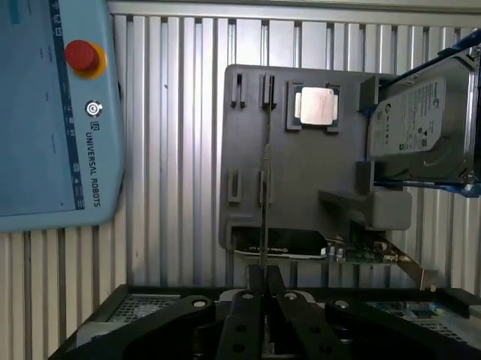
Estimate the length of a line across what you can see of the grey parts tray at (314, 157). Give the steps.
True size ≈ 16.0 cm
Edges: (222, 156), (355, 163)
Apparent size = √((355 - 222)² + (163 - 156)²) = 133 px
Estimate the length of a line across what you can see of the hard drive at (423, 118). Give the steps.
True size ≈ 10.0 cm
Edges: (423, 69), (423, 184)
Apparent size = 184 - 69 = 115 px
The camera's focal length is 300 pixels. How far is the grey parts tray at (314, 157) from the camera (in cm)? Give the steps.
Depth = focal length × true size / apparent size = 300 × 16.0 / 133 = 36.1 cm
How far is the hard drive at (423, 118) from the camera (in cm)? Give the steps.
Depth = focal length × true size / apparent size = 300 × 10.0 / 115 = 26.1 cm
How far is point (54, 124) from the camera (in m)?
0.312
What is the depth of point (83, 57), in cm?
28.4
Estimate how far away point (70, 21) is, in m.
0.298
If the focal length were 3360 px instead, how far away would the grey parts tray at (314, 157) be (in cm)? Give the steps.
Depth = focal length × true size / apparent size = 3360 × 16.0 / 133 = 404.2 cm
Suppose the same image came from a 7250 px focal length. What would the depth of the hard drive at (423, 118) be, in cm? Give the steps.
Depth = focal length × true size / apparent size = 7250 × 10.0 / 115 = 630.4 cm
